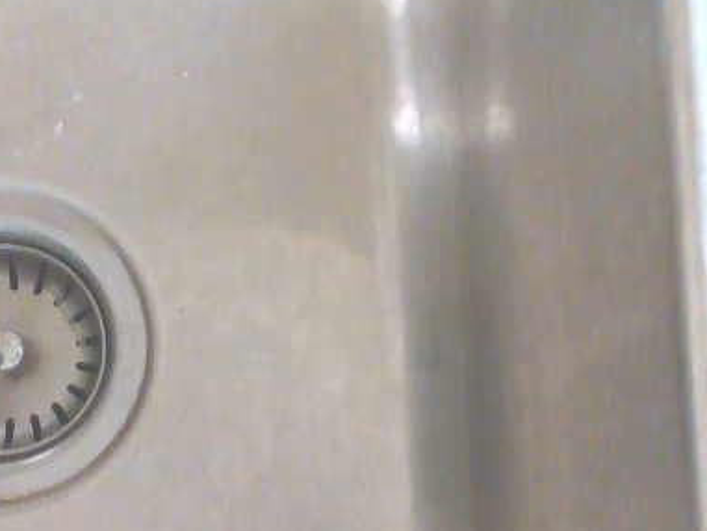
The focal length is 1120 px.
point [687, 264] camera range (centimeters):
21.2
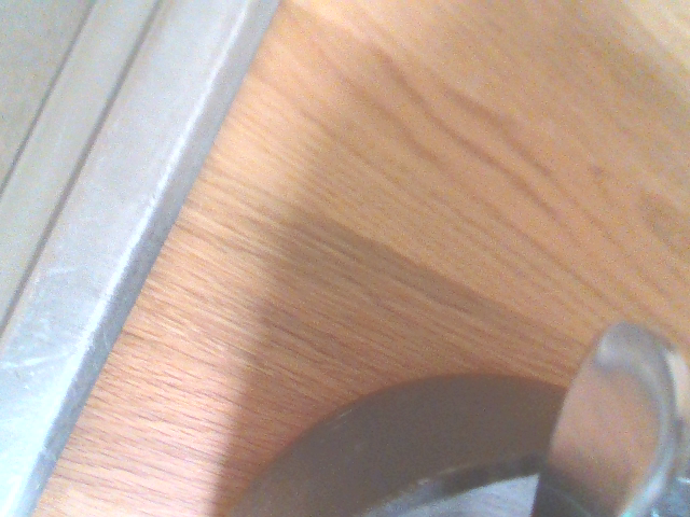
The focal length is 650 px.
point [197, 271] camera range (centimeters):
18.5
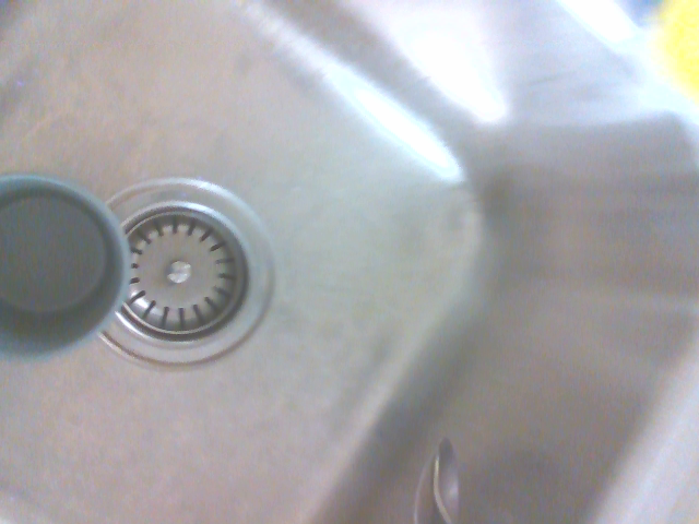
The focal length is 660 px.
point [443, 200] camera range (centimeters):
45.3
